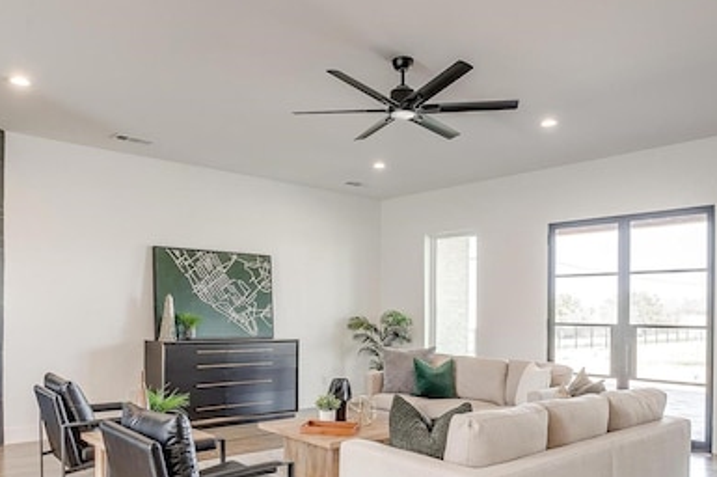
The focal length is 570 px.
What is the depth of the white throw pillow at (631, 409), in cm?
342.8
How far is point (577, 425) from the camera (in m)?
3.029
